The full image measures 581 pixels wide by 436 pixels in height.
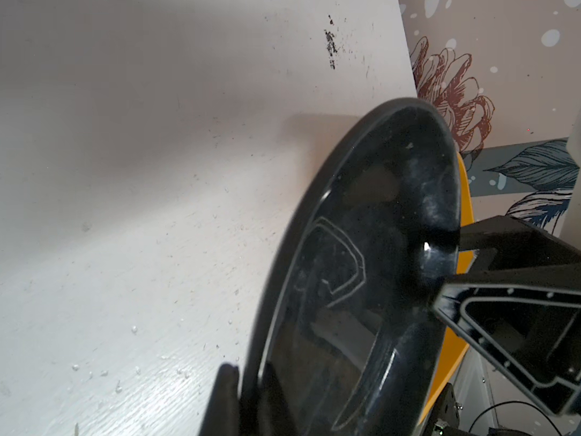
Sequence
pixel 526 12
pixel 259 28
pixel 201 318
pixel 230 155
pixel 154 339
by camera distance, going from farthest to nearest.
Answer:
pixel 526 12, pixel 259 28, pixel 230 155, pixel 201 318, pixel 154 339

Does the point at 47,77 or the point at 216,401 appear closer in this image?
the point at 216,401

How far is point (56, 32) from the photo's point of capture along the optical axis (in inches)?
7.54

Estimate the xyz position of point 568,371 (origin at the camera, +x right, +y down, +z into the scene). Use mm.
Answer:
(124, 63, 192)

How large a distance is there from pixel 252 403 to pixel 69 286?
16.6 centimetres

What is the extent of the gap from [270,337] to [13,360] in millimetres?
170

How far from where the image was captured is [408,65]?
26.04 inches

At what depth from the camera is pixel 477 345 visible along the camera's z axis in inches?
7.51

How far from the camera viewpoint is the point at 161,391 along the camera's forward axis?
248mm

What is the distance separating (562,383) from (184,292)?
0.700 feet

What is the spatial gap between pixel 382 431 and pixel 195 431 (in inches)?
5.91

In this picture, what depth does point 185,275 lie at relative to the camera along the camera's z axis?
0.870ft

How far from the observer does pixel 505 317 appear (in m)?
0.210

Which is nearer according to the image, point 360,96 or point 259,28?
point 259,28

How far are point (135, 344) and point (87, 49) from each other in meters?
0.181

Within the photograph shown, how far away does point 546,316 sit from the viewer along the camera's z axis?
0.195 meters

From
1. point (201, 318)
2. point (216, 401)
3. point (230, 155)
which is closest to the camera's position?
point (216, 401)

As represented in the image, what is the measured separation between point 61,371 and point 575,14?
30.36 inches

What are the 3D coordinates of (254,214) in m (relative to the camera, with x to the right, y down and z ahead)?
(-0.034, -0.005, 0.326)

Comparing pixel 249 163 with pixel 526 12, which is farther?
pixel 526 12

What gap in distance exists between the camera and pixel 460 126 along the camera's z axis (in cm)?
72.5

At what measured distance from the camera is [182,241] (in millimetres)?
263

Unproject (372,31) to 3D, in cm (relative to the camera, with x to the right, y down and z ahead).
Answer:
(12.5, -27.2, 55.3)
